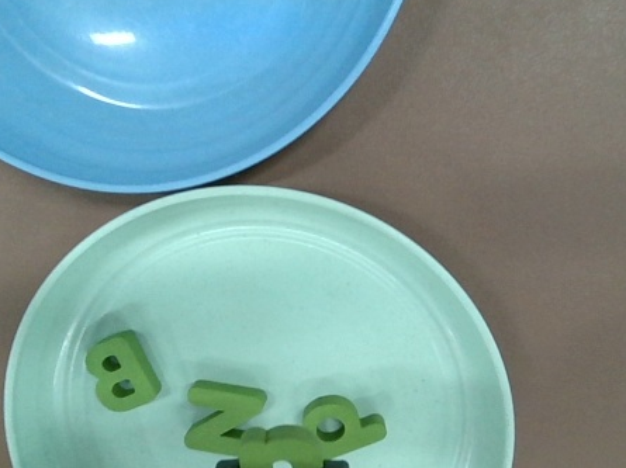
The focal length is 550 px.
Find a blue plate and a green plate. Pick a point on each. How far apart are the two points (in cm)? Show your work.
Blue plate: at (141, 70), depth ≈ 20.3 cm
Green plate: at (279, 291), depth ≈ 21.8 cm
Difference in the image plane ≈ 9.7 cm
Depth difference = 21.8 - 20.3 = 1.5 cm
Total distance = √(difference in the image plane² + depth difference²) = √(9.7² + 1.5²) = 9.8 cm
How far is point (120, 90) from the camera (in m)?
0.204
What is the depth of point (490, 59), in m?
0.199
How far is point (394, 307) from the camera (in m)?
0.213
